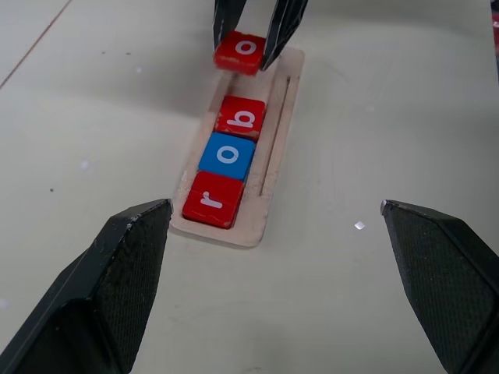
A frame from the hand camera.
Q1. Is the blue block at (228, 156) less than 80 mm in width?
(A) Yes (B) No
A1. A

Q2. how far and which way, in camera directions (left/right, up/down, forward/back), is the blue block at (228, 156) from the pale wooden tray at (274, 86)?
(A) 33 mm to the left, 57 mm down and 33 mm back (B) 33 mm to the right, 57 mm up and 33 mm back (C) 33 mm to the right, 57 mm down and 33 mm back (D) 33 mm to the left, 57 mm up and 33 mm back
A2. A

